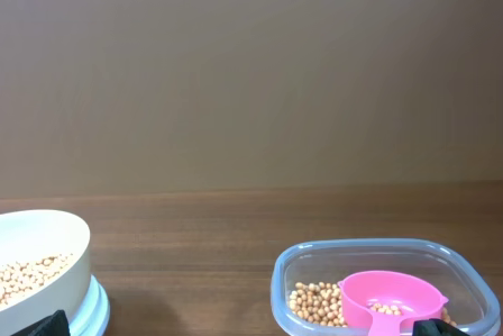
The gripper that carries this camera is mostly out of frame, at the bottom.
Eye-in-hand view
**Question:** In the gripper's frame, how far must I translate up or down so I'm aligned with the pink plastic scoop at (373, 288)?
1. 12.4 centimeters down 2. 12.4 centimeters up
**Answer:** 1. 12.4 centimeters down

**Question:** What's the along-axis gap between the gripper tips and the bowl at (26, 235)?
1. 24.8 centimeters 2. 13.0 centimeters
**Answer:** 1. 24.8 centimeters

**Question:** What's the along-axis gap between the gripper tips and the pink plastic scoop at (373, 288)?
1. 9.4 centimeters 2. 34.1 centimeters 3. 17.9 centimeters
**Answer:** 3. 17.9 centimeters

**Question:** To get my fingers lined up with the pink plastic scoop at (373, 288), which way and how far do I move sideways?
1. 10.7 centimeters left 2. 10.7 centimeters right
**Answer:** 2. 10.7 centimeters right

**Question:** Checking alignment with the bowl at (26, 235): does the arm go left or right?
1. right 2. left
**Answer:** 2. left

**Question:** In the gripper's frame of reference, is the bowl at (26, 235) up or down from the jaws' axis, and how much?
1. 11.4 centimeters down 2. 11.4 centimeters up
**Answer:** 1. 11.4 centimeters down

